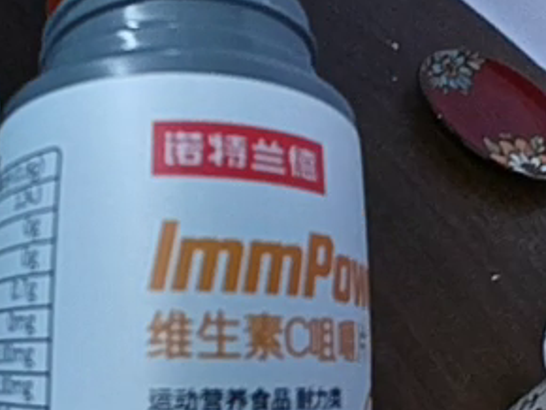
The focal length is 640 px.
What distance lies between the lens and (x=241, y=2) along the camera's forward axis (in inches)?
3.20

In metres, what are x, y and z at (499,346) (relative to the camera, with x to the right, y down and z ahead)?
(0.142, 0.085, 0.374)

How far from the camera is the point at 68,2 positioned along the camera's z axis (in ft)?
0.271

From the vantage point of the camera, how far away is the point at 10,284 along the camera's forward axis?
6.6 cm

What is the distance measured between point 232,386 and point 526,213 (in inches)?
17.75

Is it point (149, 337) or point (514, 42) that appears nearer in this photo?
point (149, 337)

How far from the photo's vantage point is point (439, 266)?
1.324 feet

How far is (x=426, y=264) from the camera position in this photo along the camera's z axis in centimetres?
40.2

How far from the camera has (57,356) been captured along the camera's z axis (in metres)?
0.061

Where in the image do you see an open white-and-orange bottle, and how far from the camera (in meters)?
(179, 358), 0.060 meters

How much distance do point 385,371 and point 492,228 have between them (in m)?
0.159

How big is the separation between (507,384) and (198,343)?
1.128 feet

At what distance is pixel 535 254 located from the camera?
43.9cm

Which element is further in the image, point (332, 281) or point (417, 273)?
point (417, 273)

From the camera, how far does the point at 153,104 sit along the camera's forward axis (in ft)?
0.218

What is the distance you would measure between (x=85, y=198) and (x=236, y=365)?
0.076 ft

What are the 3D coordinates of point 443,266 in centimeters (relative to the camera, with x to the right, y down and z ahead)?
(11.1, 3.8, 40.5)
